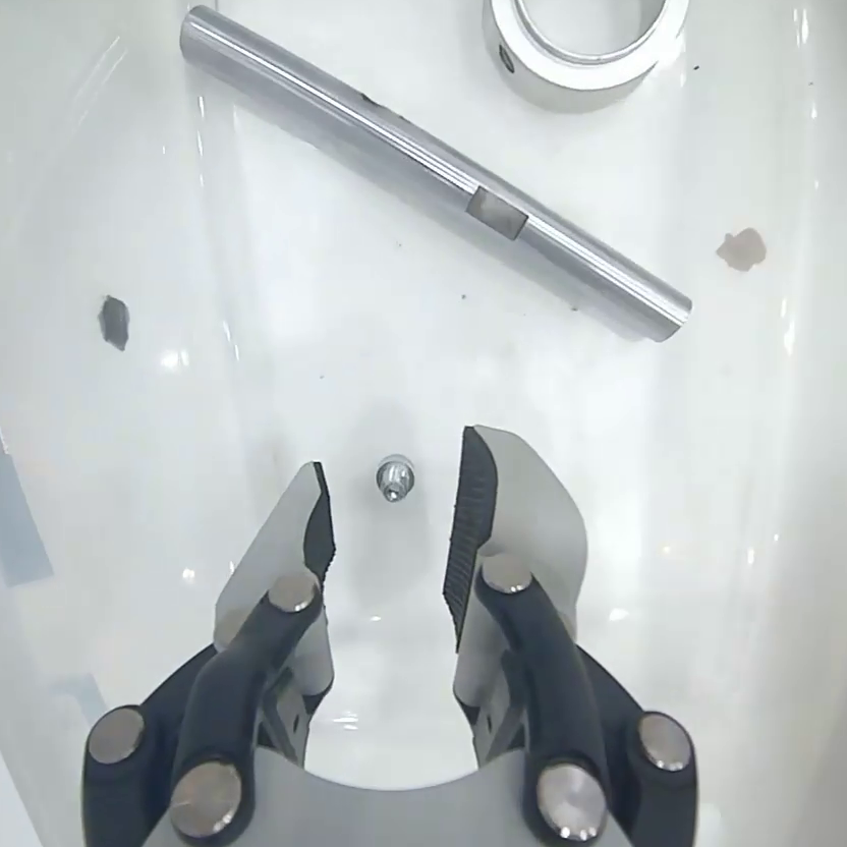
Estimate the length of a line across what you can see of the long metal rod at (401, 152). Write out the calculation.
True span ≈ 17.4 cm
Edges: (183, 22), (684, 321)
Apparent span = √((684 − 183)² + (321 − 22)²) = 583 px
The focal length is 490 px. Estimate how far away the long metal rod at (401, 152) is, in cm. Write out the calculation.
Distance from the camera = focal length × true span / apparent span = 490 × 17.4 / 583 = 14.6 cm
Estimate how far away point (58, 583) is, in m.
0.188
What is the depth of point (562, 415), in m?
0.168
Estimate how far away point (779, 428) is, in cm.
16.4
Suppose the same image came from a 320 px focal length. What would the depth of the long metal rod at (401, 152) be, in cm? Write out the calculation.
Distance from the camera = focal length × true span / apparent span = 320 × 17.4 / 583 = 9.6 cm
